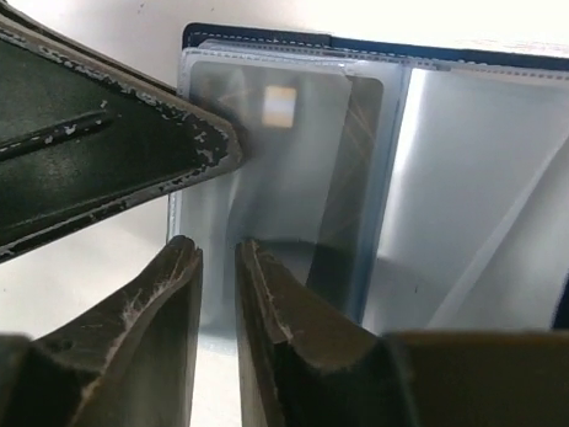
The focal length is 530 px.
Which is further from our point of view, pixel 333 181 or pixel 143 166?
pixel 333 181

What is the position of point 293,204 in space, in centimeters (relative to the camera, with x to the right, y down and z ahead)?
(0.2, -0.3, 16.7)

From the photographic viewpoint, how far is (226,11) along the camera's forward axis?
18.2 centimetres

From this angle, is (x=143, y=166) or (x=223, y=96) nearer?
(x=143, y=166)

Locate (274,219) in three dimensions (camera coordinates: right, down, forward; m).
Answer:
(-0.004, 0.002, 0.172)

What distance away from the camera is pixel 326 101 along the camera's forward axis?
156mm

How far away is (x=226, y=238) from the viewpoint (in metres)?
0.181

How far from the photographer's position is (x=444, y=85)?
0.461 feet

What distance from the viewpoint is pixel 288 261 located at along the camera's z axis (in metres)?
0.172

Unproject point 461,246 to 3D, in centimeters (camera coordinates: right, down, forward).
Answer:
(4.6, 0.8, 14.5)

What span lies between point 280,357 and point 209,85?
116 millimetres

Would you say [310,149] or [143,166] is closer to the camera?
[143,166]

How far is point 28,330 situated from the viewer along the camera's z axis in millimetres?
291

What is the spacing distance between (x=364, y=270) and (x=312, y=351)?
0.091 m

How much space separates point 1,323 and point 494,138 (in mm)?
293

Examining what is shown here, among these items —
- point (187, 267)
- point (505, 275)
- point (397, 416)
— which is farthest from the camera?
point (505, 275)

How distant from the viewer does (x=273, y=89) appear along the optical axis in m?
0.163

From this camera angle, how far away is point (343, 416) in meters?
0.050

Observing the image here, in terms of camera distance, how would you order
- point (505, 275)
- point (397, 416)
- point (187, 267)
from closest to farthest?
point (397, 416) < point (187, 267) < point (505, 275)

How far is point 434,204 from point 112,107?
3.50 inches

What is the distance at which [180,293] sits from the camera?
4.32 inches

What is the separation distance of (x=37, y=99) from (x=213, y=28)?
79 millimetres
